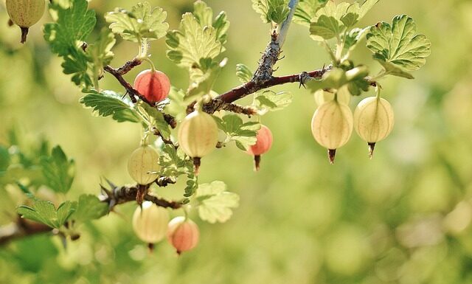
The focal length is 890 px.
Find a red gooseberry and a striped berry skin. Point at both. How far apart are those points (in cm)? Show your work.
Red gooseberry: pixel (153, 85), depth ≈ 30.1 cm
Striped berry skin: pixel (150, 223), depth ≈ 34.4 cm
Offset across the image ≈ 5.1 cm
Depth offset = 34.4 - 30.1 = 4.3 cm
Total distance = sqrt(offset across the image^2 + depth offset^2) = sqrt(5.1^2 + 4.3^2) = 6.7 cm
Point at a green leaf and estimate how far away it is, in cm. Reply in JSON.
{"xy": [398, 46], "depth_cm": 28.9}
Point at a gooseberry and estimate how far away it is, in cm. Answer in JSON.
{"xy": [332, 126], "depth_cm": 28.0}
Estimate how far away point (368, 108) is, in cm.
29.2
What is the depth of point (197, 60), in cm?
28.1
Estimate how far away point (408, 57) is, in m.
0.292
